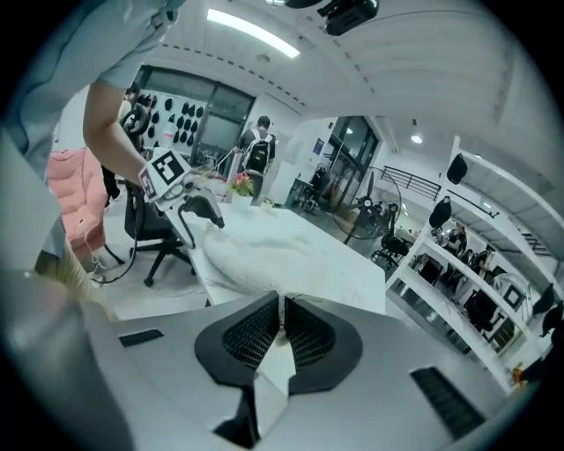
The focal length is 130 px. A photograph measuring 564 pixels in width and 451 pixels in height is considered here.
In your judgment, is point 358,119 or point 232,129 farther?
point 358,119

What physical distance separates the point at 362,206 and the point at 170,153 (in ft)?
4.957

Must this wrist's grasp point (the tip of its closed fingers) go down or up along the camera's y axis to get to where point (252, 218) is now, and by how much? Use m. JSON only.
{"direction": "up", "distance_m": 0.091}

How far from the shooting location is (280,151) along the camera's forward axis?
2.722 m

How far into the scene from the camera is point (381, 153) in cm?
514.3

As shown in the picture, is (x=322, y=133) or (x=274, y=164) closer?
(x=274, y=164)

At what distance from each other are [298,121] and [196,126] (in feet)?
8.035

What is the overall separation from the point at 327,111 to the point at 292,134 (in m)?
1.038

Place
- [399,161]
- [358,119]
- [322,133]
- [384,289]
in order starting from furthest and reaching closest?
[399,161], [358,119], [322,133], [384,289]

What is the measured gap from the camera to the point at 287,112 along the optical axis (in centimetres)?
264.4

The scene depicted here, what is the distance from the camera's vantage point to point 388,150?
5228mm

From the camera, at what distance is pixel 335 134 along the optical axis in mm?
3948

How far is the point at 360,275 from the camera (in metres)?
0.440

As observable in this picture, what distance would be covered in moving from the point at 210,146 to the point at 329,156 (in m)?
3.815

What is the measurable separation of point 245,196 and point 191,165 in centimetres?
305.1

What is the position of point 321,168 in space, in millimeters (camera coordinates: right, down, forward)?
(1232, -1937, 4025)

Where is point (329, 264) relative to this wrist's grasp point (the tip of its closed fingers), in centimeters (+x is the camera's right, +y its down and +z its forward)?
(16.2, 7.0, 32.2)

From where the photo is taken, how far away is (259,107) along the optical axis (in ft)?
7.730

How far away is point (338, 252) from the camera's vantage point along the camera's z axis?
569mm

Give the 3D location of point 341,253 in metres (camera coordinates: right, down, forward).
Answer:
(0.263, 0.113, 0.569)

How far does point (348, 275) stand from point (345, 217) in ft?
3.727

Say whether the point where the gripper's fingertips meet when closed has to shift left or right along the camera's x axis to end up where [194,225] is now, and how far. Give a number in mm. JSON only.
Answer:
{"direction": "left", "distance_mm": 248}

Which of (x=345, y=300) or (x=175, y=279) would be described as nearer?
(x=345, y=300)

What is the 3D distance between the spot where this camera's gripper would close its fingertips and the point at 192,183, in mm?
269

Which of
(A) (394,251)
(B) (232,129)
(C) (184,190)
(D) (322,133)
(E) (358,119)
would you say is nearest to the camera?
(C) (184,190)

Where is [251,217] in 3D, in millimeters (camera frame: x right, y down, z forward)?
(-130, -46, 539)

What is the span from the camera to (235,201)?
0.539 metres
